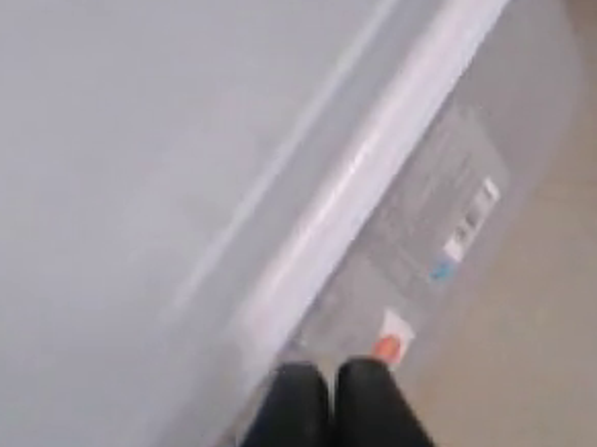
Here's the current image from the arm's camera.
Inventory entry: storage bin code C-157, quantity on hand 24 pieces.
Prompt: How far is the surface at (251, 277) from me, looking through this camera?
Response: around 6.0 inches

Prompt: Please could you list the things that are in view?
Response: A pale grey translucent object, small white, orange-red and blue markings, a tan surface and two dark gripper tips.

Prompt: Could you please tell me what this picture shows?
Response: It is a blurry close-up of a translucent, pale grey plastic-looking object with small coloured markings, above a tan surface, with dark gripper tips at the bottom edge.

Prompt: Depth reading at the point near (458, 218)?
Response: around 7.2 inches

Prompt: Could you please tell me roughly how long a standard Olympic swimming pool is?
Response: An Olympic swimming pool is 50 metres long.

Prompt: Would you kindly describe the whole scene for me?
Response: A smooth, pale grey object with a shiny raised edge runs diagonally across the view and fills much of the left side. Beyond the edge is a translucent area with small white, orange-red and blue patches, next to a plain tan surface. Two dark gripper tips show at the bottom, and the image is quite blurry.

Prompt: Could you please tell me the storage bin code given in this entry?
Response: The storage bin code is C-157.

